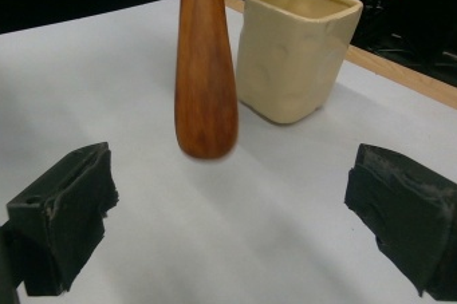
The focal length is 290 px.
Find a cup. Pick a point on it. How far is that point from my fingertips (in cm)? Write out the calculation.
Where the fingertips would meet: at (223, 160), depth ≈ 11.2 cm
Cup: at (279, 10), depth ≈ 23.2 cm
Ahead = object depth − fingertip depth = 23.2 − 11.2 = 12.0 cm
Right of the fingertips ≈ 5.4 cm
Down from the fingertips ≈ -11.3 cm
Total distance = √(ahead² + right² + down²) = √(12.0² + 5.4² + (-11.3)²) = 17.3 cm
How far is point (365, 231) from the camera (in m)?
0.21
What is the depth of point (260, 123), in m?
0.30
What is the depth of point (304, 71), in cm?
25.2
